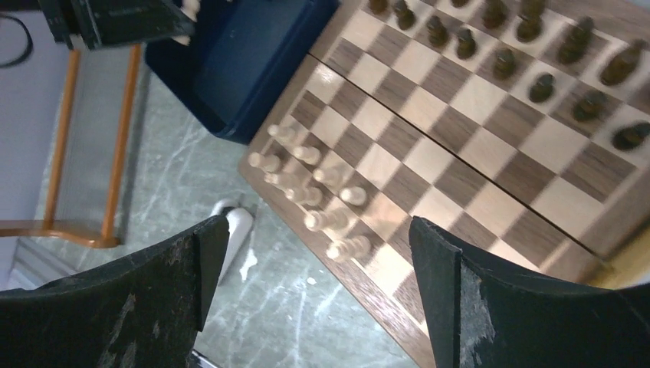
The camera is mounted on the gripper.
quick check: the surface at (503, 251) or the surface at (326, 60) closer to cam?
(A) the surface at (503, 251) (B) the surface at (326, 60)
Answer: A
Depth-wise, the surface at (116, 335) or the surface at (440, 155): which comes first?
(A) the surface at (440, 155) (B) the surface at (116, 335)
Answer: B
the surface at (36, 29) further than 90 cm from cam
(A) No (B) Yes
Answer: A
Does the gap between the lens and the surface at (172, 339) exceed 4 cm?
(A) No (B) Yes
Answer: B
